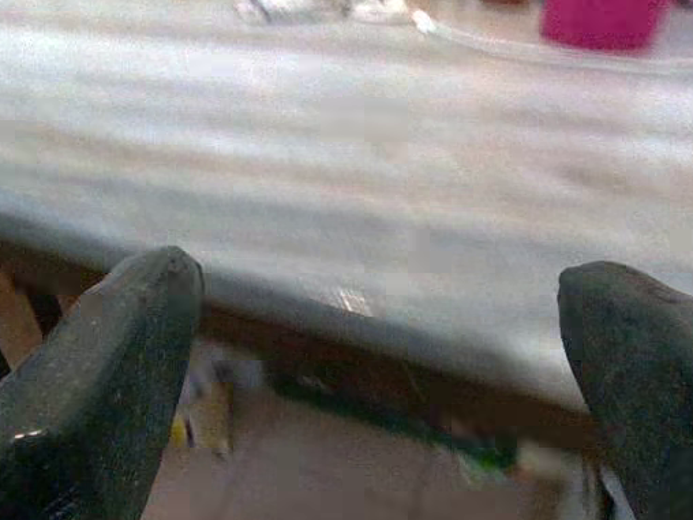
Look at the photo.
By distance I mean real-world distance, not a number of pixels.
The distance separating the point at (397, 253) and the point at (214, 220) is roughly 0.07 m.
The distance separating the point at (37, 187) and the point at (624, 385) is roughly 0.23 m.
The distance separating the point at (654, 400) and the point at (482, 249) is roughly 0.13 m.
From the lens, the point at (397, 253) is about 0.20 m away.
